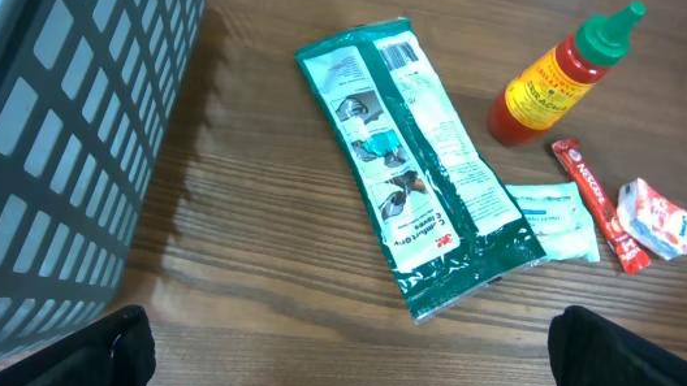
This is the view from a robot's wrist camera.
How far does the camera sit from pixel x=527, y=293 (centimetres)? 39.7 centimeters.
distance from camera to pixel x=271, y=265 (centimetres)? 37.3 centimeters.
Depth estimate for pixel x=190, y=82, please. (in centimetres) 41.8 centimeters.
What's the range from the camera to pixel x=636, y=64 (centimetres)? 51.7 centimeters.
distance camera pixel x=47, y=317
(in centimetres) 23.1 centimeters.
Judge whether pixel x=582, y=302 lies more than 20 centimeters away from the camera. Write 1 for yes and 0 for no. 1
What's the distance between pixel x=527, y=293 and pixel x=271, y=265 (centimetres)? 24.1 centimeters.
